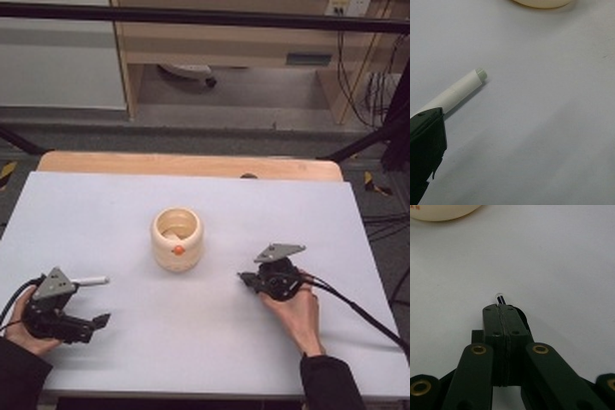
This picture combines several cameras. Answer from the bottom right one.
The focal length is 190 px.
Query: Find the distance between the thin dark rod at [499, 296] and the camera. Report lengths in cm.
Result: About 12.9 cm
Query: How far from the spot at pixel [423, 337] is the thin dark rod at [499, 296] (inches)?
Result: About 2.2 in
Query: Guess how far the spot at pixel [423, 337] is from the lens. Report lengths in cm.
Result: About 10.8 cm
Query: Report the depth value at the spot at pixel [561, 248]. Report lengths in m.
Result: About 0.156 m
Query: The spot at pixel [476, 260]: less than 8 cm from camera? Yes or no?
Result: No
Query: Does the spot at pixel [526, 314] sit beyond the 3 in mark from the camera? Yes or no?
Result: Yes
